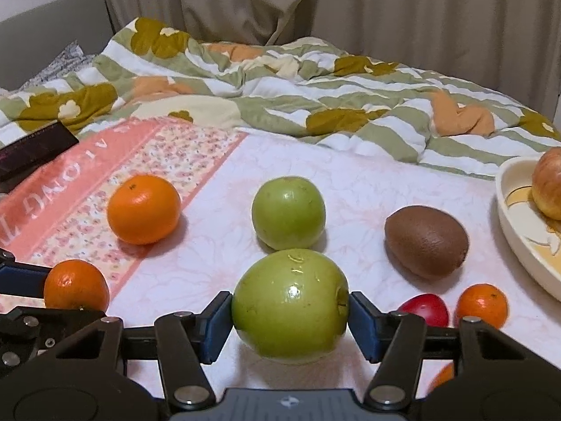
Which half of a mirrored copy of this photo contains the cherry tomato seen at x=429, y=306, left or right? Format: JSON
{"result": "left"}
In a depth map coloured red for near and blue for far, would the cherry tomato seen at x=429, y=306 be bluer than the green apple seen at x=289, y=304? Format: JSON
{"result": "yes"}
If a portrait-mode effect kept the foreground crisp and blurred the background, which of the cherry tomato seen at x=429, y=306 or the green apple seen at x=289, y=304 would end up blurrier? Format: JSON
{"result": "the cherry tomato"}
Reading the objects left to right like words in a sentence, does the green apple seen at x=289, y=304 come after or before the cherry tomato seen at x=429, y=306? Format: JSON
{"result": "before"}
